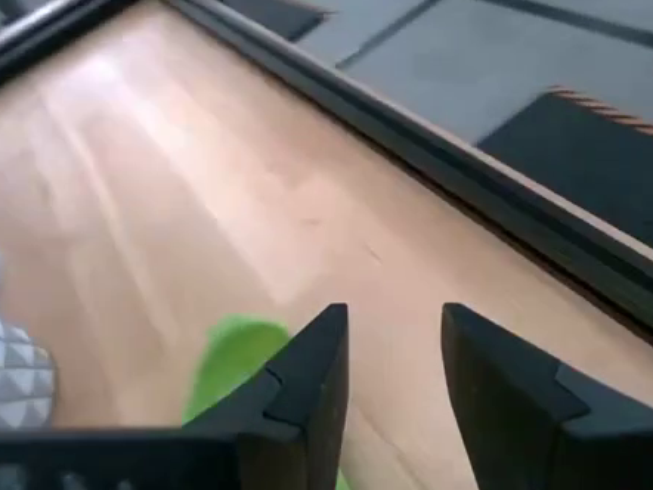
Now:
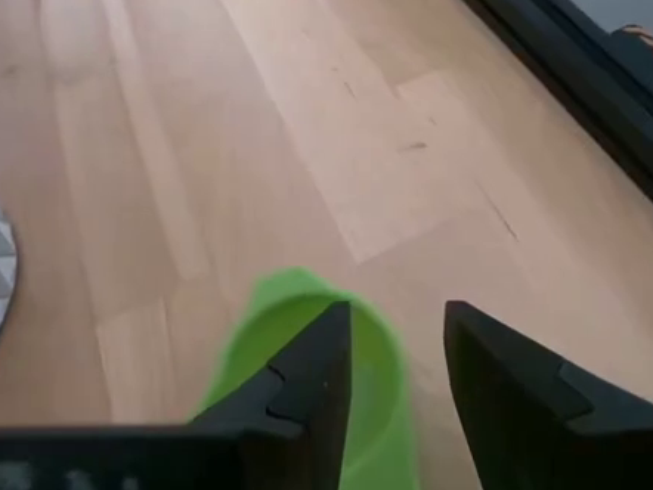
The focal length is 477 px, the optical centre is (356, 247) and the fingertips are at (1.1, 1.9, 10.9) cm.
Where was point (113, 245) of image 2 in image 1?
[118, 342]
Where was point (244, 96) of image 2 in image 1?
[195, 223]
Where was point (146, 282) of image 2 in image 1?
[144, 358]
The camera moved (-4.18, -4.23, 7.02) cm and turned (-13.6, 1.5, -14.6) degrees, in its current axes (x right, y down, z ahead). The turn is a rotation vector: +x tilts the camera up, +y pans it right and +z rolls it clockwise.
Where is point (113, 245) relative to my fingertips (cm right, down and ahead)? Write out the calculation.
Same point in image 1: (118, 342)
Lens distortion: small
Without the rotation = (118, 342) rotated by (13.6, -1.5, 14.6) degrees = (101, 164)
Shift in y = 164 − 245 = -81 px
Pixels from centre = 164 − 247 = -83 px
Depth = (focal length × move down − pixels from centre × move ahead) ÷ shift = (477 × (-4.23) − (-83) × 7.02) ÷ (-81) = (-2017.71 − (-582.66)) ÷ (-81) = -1435.05 ÷ (-81) = 17.7 cm
Right of the camera = (x − centre x) × depth ÷ focal length = (113 − 356) × 17.7 ÷ 477 = -9.0 cm
Down from the camera = (y − centre y) × depth ÷ focal length = (245 − 247) × 17.7 ÷ 477 = -0.1 cm
Offset = (right, down, depth) − fingertips = (-9.0, -0.1, 17.7) − (1.1, 1.9, 10.9) = (-10.1, -2.0, 6.8) cm
Is that point where the fingertips would close? no
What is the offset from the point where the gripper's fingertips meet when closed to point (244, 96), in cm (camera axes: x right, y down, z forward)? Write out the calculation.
Same point in image 1: (195, 223)
Lens distortion: small
Without the rotation = (195, 223) rotated by (13.6, -1.5, 14.6) degrees = (199, 61)
Shift in x = 199 − 244 = -45 px
Pixels from centre = 199 − 356 = -157 px
Depth = (focal length × move right − pixels from centre × move ahead) ÷ shift = (477 × (-4.18) − (-157) × 7.02) ÷ (-45) = (-1993.86 − (-1102.14)) ÷ (-45) = -891.72 ÷ (-45) = 19.8 cm
Right of the camera = (x − centre x) × depth ÷ focal length = (244 − 356) × 19.8 ÷ 477 = -4.6 cm
Down from the camera = (y − centre y) × depth ÷ focal length = (96 − 247) × 19.8 ÷ 477 = -6.3 cm
Offset = (right, down, depth) − fingertips = (-4.6, -6.3, 19.8) − (1.1, 1.9, 10.9) = (-5.7, -8.2, 8.9) cm
Is that point where the fingertips would close? no
